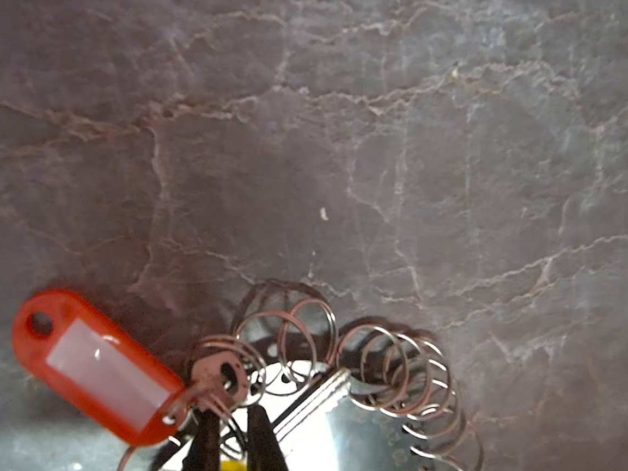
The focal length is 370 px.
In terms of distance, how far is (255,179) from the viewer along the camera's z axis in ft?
0.32

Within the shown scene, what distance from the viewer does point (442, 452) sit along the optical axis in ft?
0.49

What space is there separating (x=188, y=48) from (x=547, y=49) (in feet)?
0.36

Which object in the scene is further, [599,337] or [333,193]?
[599,337]

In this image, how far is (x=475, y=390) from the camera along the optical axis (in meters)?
0.15

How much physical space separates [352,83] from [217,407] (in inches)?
3.49

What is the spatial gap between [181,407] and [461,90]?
0.12 m

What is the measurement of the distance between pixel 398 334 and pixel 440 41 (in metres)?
0.08

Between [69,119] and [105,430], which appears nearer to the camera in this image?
[69,119]

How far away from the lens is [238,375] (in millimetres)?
102

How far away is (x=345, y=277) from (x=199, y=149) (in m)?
0.06

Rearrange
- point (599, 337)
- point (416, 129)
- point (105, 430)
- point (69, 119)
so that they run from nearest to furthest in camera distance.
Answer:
point (69, 119) < point (105, 430) < point (416, 129) < point (599, 337)

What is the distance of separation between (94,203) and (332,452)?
0.11m

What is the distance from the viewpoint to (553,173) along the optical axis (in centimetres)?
14.1

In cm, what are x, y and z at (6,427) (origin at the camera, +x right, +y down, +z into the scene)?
(-7.9, 4.7, 8.2)

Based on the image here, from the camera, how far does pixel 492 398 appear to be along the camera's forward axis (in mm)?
155

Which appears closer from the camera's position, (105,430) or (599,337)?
(105,430)

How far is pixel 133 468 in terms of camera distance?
10.0 centimetres

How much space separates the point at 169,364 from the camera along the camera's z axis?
3.84 inches

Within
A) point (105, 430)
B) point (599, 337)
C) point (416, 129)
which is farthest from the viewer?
point (599, 337)

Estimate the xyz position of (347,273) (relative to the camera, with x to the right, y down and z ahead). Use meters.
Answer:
(0.009, 0.010, 0.116)

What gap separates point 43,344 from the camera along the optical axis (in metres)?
0.08

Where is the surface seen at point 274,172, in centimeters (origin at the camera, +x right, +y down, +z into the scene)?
(-1.1, -1.6, 9.9)
